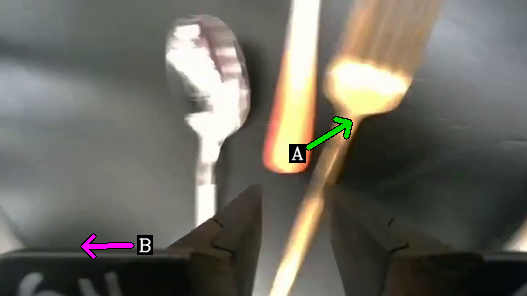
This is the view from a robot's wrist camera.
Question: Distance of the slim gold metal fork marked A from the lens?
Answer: 0.111 meters

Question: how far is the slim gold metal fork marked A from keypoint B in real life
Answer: 0.200 meters

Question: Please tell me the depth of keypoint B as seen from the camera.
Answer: 0.192 meters

